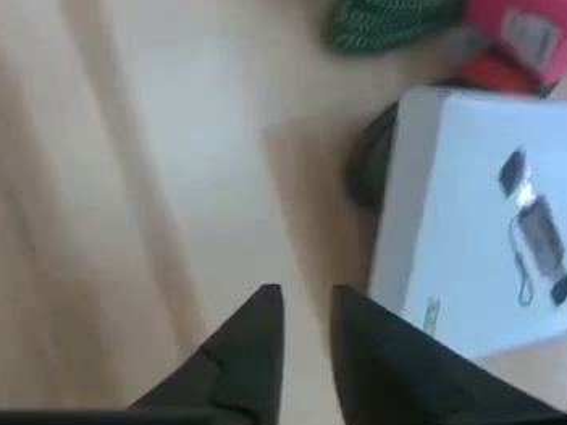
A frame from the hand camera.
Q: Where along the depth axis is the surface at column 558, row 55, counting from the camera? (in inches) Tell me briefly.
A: I'd say 6.3 inches.
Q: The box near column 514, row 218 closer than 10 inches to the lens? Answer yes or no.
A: Yes
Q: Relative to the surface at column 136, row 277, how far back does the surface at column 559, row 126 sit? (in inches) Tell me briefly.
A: That's about 1.0 inches.
